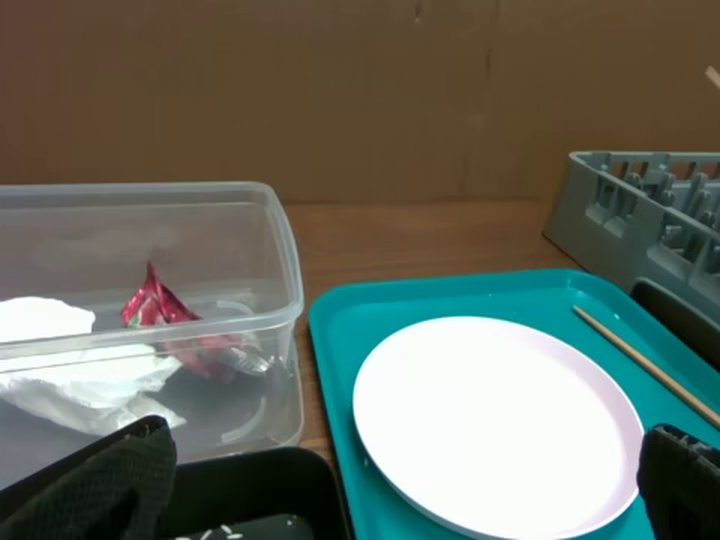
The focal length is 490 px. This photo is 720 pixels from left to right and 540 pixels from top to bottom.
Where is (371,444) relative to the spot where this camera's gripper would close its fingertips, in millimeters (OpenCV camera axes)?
(-2, 66, 184)

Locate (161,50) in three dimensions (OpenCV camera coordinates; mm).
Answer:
(-198, -221, 511)

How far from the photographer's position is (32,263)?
37.6cm

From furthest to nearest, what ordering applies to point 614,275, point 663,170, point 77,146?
point 663,170, point 77,146, point 614,275

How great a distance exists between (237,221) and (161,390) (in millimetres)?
145

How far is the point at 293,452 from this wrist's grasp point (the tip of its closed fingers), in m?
0.17

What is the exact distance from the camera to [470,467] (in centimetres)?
28.3

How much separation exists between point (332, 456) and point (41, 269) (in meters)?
0.26

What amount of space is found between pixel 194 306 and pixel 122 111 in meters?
0.26

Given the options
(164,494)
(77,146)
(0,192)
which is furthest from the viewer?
(77,146)

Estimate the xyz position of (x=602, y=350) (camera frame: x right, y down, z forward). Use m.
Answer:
(0.205, 0.068, 0.392)

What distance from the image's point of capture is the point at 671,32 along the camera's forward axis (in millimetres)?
611

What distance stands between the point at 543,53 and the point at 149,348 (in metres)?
0.57

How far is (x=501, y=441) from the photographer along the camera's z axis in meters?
0.30

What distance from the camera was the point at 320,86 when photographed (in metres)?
0.56

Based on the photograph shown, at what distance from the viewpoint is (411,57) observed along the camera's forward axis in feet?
1.84

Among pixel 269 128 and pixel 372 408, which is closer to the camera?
pixel 372 408

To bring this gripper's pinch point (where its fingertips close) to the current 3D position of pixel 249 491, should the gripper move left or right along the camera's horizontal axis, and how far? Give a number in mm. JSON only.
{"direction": "left", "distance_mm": 64}

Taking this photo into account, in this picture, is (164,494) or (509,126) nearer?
(164,494)

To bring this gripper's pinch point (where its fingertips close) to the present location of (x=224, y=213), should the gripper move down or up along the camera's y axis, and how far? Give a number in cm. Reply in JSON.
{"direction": "up", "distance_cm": 7.7}

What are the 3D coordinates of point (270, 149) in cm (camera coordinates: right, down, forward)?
(-10.2, -14.1, 58.2)

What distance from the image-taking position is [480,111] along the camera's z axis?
0.61 meters

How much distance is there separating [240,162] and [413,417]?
38.8 cm

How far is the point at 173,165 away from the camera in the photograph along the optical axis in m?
0.57

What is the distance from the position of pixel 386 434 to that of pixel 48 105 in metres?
0.47

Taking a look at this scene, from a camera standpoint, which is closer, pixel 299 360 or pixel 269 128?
pixel 299 360

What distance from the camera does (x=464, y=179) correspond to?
65.6 centimetres
